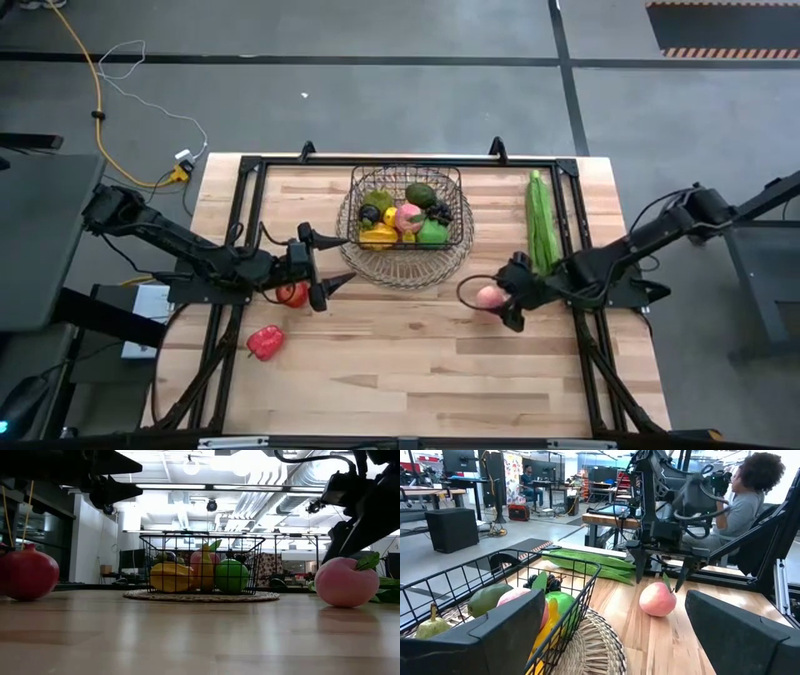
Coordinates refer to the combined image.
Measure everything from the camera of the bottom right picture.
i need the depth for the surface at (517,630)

From the viewpoint of this photo, the surface at (517,630) is 8 centimeters away.

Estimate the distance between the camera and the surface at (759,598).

The picture puts the surface at (759,598) at a depth of 58 centimeters.

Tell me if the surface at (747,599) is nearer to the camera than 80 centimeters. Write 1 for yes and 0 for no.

1

